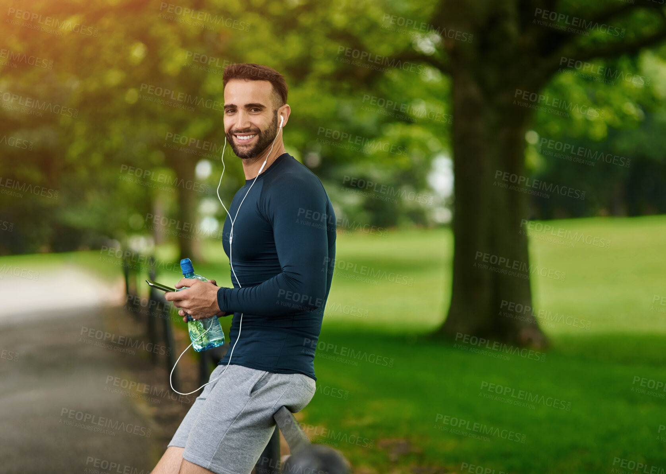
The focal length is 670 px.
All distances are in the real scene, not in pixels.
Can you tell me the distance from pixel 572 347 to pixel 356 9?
8.41 metres

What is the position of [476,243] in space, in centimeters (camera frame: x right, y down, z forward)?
(258, 11, 1197)

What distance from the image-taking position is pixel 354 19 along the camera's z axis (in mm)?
14688

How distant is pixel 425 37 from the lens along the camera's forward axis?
15.2 m

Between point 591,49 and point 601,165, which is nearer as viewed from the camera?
point 591,49

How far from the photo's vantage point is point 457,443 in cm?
629

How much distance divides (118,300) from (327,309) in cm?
671

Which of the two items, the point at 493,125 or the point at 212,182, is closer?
the point at 493,125

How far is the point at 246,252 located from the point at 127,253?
14304mm

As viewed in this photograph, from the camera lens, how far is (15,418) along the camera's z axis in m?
6.57

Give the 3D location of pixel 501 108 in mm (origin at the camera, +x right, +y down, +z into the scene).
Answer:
(3030, -2306, 11961)

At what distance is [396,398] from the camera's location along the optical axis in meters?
8.08

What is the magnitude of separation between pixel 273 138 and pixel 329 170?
153ft

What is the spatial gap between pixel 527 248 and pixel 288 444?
10.8 m

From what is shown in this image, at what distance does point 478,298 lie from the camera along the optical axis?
1187cm

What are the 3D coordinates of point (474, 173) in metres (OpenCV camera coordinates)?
(2.56, -1.14, 12.03)

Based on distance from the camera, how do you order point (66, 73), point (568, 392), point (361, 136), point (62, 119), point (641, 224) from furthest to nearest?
point (641, 224) → point (361, 136) → point (62, 119) → point (66, 73) → point (568, 392)

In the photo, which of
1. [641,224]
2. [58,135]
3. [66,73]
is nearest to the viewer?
[66,73]

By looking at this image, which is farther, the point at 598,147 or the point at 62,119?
the point at 598,147

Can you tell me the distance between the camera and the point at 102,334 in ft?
37.9

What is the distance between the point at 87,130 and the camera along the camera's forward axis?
19.7 meters

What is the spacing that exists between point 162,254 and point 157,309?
3693 centimetres

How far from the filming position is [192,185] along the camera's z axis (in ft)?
94.1
